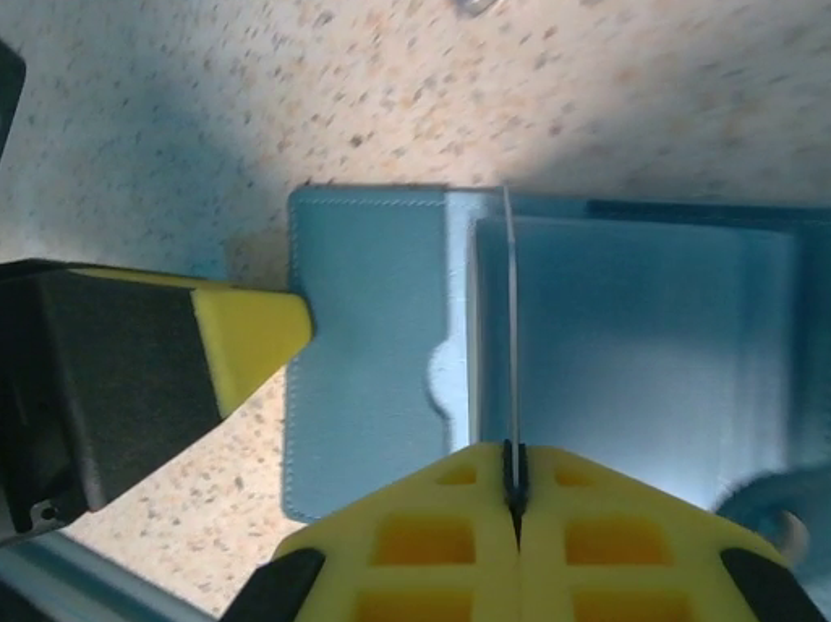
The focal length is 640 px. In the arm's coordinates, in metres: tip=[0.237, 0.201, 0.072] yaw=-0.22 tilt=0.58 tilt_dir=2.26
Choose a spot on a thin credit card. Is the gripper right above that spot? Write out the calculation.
Thin credit card: at (506, 323)
Spot straight below the gripper: (640, 367)
Error right in the picture ~ -0.036 m
Error up in the picture ~ 0.006 m
Picture right, in the arm's axes = (cos(yaw), sin(yaw)) = (cos(-0.22), sin(-0.22)) = (0.976, -0.218)
Picture up, in the arm's axes = (-sin(yaw), cos(yaw)) = (0.218, 0.976)
Move = error right * picture right + error up * picture up = -0.036 * (0.976, -0.218) + 0.006 * (0.218, 0.976) = (-0.034, 0.014) m
Goal = tip + move = (0.237, 0.201) + (-0.034, 0.014) = (0.203, 0.215) m
Length of the move = sqrt((-0.034)**2 + 0.014**2) = 0.037 m
Lined up (within 0.02 m)? 0.037 >= 0.02, so no
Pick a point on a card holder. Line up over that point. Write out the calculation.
Card holder: at (639, 336)
Spot straight below the gripper: (640, 367)
Error right in the picture ~ -0.001 m
Error up in the picture ~ 0.007 m
Picture right, in the arm's axes = (cos(yaw), sin(yaw)) = (cos(-0.22), sin(-0.22)) = (0.976, -0.218)
Picture up, in the arm's axes = (-sin(yaw), cos(yaw)) = (0.218, 0.976)
Move = error right * picture right + error up * picture up = -0.001 * (0.976, -0.218) + 0.007 * (0.218, 0.976) = (0.001, 0.007) m
Goal = tip + move = (0.237, 0.201) + (0.001, 0.007) = (0.238, 0.208) m
Length of the move = sqrt(0.001**2 + 0.007**2) = 0.007 m
Already lined up (within 0.02 m)? 0.007 < 0.02, so yes
